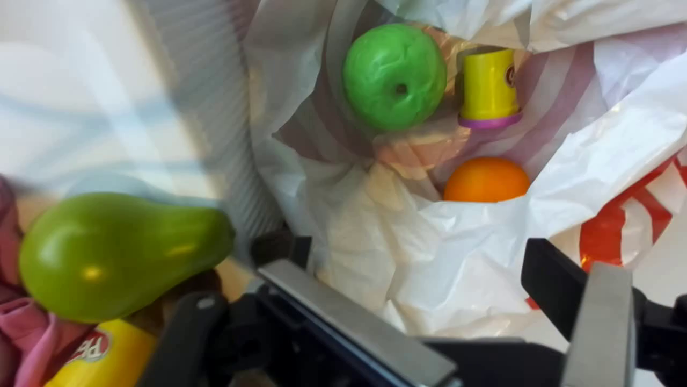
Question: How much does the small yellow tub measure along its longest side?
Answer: 2.3in

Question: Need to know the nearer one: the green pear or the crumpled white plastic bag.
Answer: the green pear

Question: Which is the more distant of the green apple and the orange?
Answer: the orange

